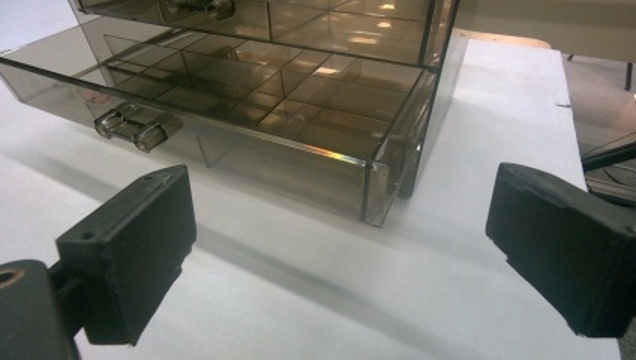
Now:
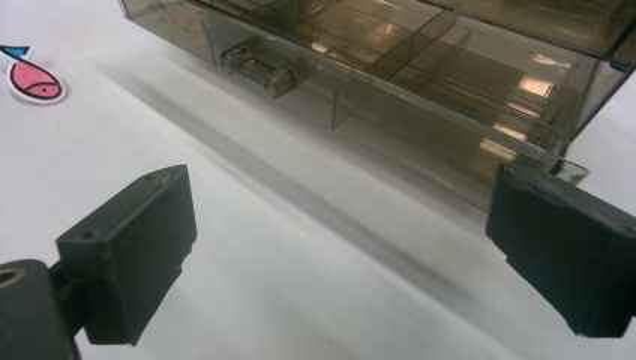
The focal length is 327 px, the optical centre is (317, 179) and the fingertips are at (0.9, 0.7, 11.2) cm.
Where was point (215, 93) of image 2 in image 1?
[122, 156]
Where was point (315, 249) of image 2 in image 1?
[213, 284]
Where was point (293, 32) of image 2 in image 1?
[182, 87]
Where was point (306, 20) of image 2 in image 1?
[196, 73]
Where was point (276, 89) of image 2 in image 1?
[145, 144]
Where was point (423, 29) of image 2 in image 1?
[289, 65]
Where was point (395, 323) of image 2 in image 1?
[287, 338]
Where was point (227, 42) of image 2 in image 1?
[104, 109]
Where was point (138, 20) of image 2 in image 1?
[31, 102]
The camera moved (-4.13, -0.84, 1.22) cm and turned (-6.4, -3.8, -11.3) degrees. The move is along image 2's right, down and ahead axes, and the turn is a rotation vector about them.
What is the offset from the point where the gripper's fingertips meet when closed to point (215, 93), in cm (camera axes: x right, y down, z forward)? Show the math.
Same point in image 1: (122, 156)
Lens distortion: small
Corrected for the turn = (122, 156) rotated by (6.4, 3.8, 11.3) degrees = (158, 85)
Disparity in x = 158 - 215 = -57 px
Pixels from centre = 158 - 317 = -159 px
Depth = (focal length · move right - pixels from centre · move ahead) / disparity = (327 · (-4.13) - (-159) · 1.22) / (-57) = (-1350.51 - (-193.98)) / (-57) = -1156.53 / (-57) = 20.3 cm
Right of the camera = (x - centre x) · depth / focal length = (215 - 317) · 20.3 / 327 = -6.3 cm
Down from the camera = (y - centre y) · depth / focal length = (93 - 179) · 20.3 / 327 = -5.3 cm
From the fingertips = (right, down, depth) - fingertips = (-6.3, -5.3, 20.3) - (0.9, 0.7, 11.2) = (-7.2, -6.0, 9.1) cm
Between the fingers? no
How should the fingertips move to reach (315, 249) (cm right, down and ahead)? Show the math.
Same point in image 1: (213, 284)
Lens distortion: small
Corrected for the turn = (213, 284) rotated by (6.4, 3.8, 11.3) degrees = (224, 224)
Disparity in x = 224 - 315 = -91 px
Pixels from centre = 224 - 317 = -93 px
Depth = (focal length · move right - pixels from centre · move ahead) / disparity = (327 · (-4.13) - (-93) · 1.22) / (-91) = (-1350.51 - (-113.46)) / (-91) = -1237.05 / (-91) = 13.6 cm
Right of the camera = (x - centre x) · depth / focal length = (315 - 317) · 13.6 / 327 = -0.1 cm
Down from the camera = (y - centre y) · depth / focal length = (249 - 179) · 13.6 / 327 = 2.9 cm
From the fingertips = (right, down, depth) - fingertips = (-0.1, 2.9, 13.6) - (0.9, 0.7, 11.2) = (-1.0, 2.2, 2.4) cm
Between the fingers? no
